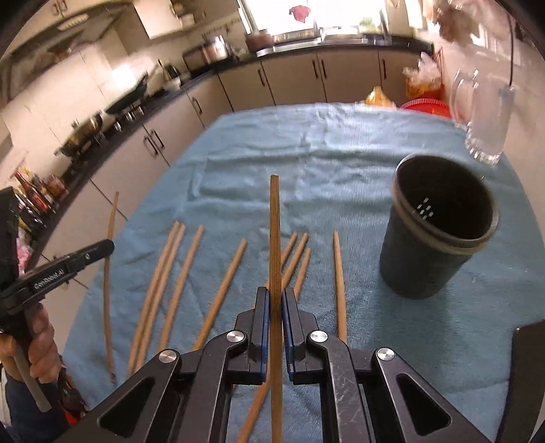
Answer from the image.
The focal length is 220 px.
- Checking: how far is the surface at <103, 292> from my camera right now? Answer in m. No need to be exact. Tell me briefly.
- The depth of the surface at <103, 292> is 0.26 m.
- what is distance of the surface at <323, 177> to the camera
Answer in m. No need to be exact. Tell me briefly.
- From where the picture was taken, the surface at <323, 177> is about 0.28 m away.
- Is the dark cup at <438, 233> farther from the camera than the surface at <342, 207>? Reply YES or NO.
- NO
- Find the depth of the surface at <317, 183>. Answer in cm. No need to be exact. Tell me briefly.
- The camera is separated from the surface at <317, 183> by 28 cm.
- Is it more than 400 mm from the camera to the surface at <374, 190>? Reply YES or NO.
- NO
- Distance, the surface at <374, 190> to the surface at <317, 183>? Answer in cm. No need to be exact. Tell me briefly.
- The Euclidean distance from the surface at <374, 190> to the surface at <317, 183> measures 8 cm.
